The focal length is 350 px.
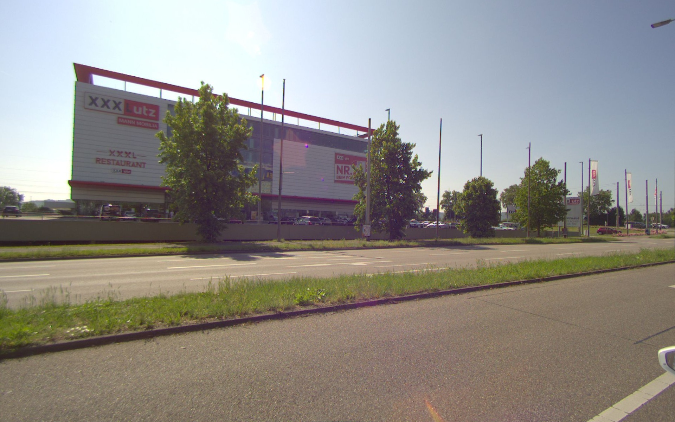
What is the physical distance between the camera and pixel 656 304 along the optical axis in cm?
606

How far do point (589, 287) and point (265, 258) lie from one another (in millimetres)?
10519

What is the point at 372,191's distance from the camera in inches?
1249

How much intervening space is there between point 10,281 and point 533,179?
5029 centimetres

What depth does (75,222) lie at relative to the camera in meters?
23.1

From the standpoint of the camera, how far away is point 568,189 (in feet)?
142

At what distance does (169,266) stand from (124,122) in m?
72.1

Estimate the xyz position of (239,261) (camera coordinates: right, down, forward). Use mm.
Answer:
(-3662, 1658, 12554)

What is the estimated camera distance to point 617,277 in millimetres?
8735

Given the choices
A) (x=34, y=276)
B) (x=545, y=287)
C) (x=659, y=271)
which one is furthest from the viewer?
(x=659, y=271)

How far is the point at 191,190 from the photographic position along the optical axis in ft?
70.5

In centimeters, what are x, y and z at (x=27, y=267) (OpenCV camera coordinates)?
(-958, 159, 1062)

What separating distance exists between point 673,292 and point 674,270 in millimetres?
3998

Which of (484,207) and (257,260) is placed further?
(484,207)

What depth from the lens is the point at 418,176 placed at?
29745 mm

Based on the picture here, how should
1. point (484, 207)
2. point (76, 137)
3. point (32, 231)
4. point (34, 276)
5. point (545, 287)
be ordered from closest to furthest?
point (545, 287)
point (34, 276)
point (32, 231)
point (484, 207)
point (76, 137)

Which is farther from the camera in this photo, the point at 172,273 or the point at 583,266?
the point at 583,266

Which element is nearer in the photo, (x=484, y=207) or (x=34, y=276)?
(x=34, y=276)

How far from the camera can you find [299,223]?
32.5m

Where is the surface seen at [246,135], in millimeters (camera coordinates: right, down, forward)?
(-6164, -4978, 22889)

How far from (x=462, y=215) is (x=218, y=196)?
27.7 m

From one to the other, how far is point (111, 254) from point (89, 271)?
6.10 meters

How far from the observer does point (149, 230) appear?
2551 cm
